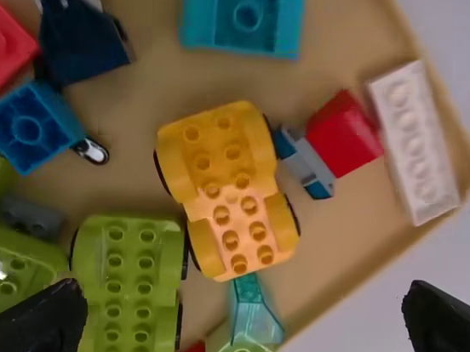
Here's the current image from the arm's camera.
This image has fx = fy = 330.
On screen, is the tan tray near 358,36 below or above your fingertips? above
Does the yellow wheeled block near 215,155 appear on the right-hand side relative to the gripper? no
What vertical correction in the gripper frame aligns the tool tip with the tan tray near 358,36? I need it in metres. up by 0.063 metres
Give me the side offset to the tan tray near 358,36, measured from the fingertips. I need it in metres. right by 0.065 metres
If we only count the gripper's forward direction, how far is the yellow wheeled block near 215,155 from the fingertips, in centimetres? 8.8 centimetres
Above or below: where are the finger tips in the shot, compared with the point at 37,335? above
